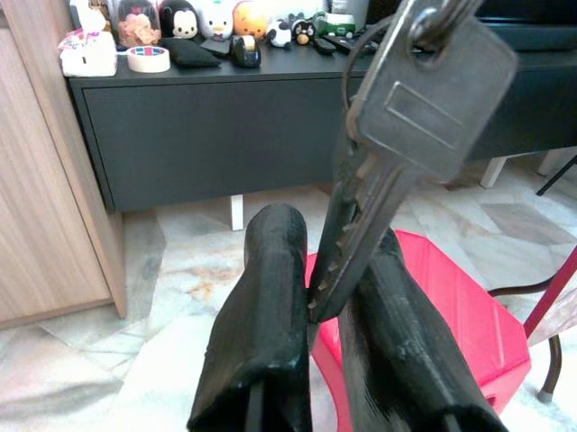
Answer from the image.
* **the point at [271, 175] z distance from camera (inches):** 41.9
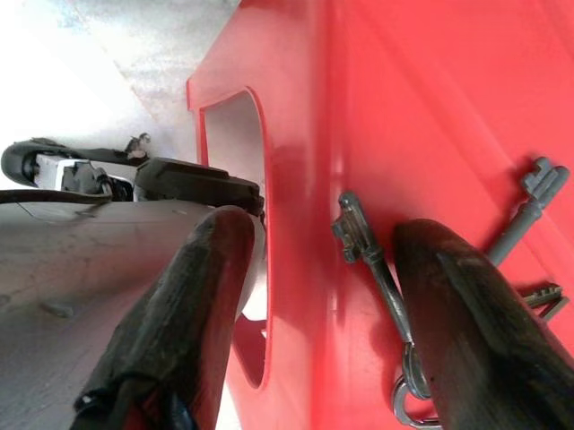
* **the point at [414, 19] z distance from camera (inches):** 4.2
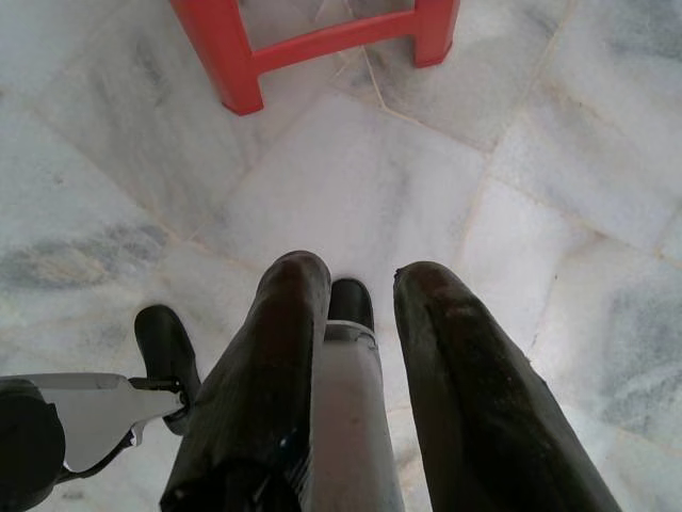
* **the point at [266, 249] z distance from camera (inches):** 24.9
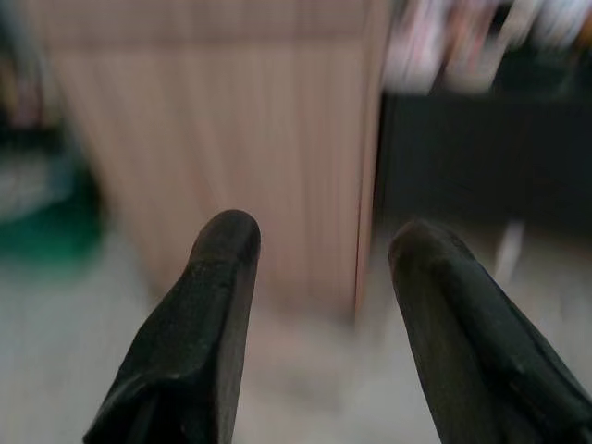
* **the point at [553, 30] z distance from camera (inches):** 32.2
